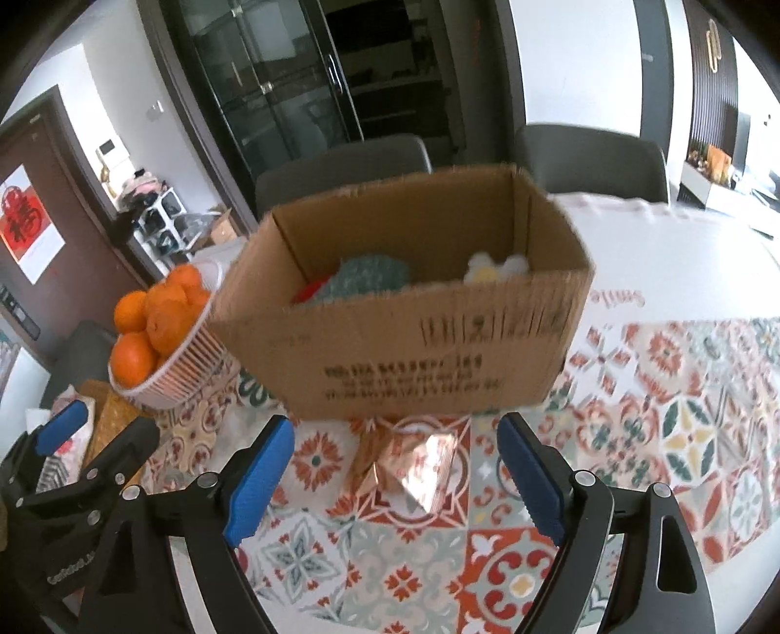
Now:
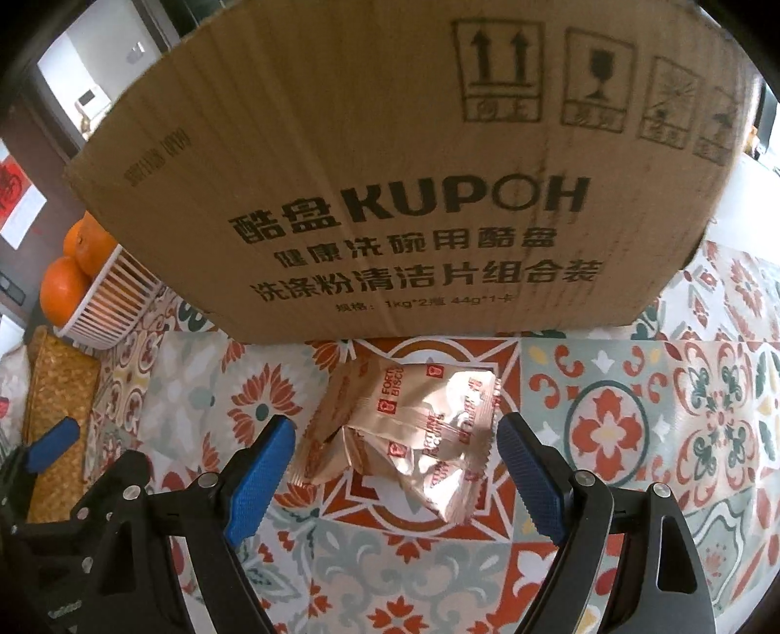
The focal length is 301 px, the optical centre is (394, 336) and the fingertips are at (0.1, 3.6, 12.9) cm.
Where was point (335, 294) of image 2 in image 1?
[368, 398]
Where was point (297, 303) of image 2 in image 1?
[345, 400]
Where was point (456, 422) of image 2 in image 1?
[431, 462]
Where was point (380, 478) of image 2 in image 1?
[392, 493]
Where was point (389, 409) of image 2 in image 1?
[397, 455]
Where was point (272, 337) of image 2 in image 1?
[321, 415]
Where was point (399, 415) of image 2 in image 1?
[402, 458]
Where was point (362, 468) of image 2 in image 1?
[382, 487]
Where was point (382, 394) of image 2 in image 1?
[393, 447]
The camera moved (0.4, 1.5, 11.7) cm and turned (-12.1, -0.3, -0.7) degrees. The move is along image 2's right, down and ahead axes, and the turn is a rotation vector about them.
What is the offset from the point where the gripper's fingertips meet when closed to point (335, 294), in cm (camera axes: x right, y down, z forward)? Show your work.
Match in image 1: (368, 398)
Lens distortion: too large to triangulate
Depth by eye ≈ 11.7 cm
Right of the camera = (x - centre x) * depth / focal length = (335 - 394) * 11.7 / 301 = -2.3 cm
Down from the camera = (y - centre y) * depth / focal length = (294 - 336) * 11.7 / 301 = -1.6 cm
Offset = (right, down, depth) - fingertips = (-2.3, -1.6, 11.7) - (0.1, 3.6, 12.9) = (-2.4, -5.2, -1.2) cm
Between the fingers? no
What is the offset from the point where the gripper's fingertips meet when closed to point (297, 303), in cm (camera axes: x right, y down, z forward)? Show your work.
Match in image 1: (345, 400)
Lens distortion: small
Without the rotation = (345, 400) rotated by (12.1, 0.3, 0.7) degrees = (347, 335)
Shift in x = 347 - 297 = 50 px
Pixels from centre = 347 - 394 = -47 px
Depth = (focal length * move right - pixels from centre * move ahead) / shift = (301 * 0.4 - (-47) * 11.7) / 50 = (120.4 - (-549.9)) / 50 = 670.3 / 50 = 13.4 cm
Right of the camera ≈ -4.5 cm
Down from the camera ≈ -1.5 cm
Offset = (right, down, depth) - fingertips = (-4.5, -1.5, 13.4) - (0.1, 3.6, 12.9) = (-4.6, -5.1, 0.5) cm
Between the fingers? no
